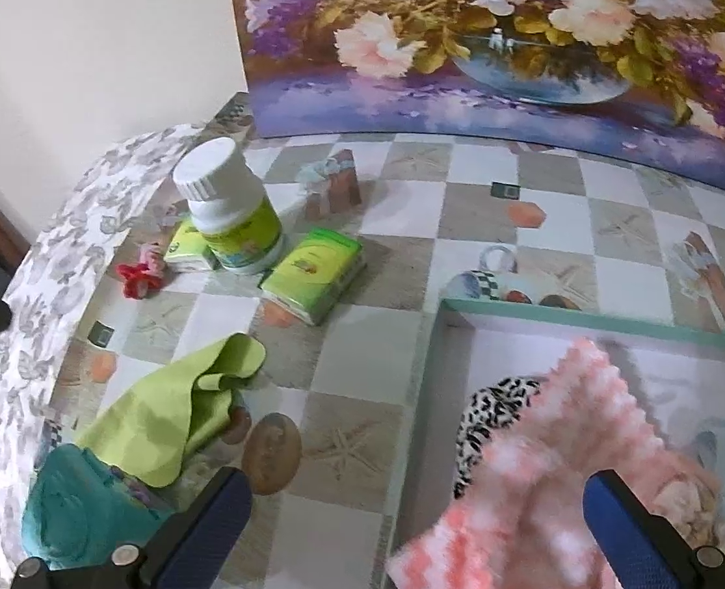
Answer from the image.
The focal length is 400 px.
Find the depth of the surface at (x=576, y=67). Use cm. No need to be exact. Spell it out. twenty-nine centimetres
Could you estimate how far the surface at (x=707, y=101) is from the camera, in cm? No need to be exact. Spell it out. twenty-five centimetres
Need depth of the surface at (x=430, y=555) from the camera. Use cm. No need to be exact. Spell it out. fourteen centimetres
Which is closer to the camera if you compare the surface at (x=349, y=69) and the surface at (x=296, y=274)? the surface at (x=296, y=274)
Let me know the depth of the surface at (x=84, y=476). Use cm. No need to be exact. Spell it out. fifteen centimetres
